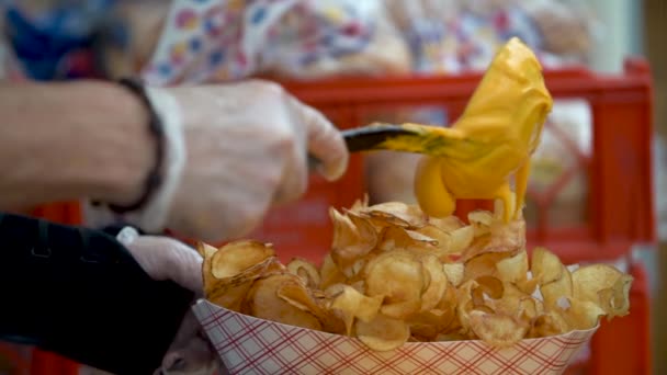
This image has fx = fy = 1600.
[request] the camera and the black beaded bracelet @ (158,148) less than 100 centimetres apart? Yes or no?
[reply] yes
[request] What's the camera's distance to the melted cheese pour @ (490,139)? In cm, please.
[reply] Approximately 85.4 centimetres.
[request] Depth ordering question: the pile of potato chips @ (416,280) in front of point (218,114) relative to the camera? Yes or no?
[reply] yes
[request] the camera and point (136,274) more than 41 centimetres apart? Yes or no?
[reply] yes
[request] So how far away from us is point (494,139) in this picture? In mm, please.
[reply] About 853 millimetres from the camera.
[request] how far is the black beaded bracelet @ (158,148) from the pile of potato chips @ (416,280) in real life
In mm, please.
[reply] approx 165 millimetres
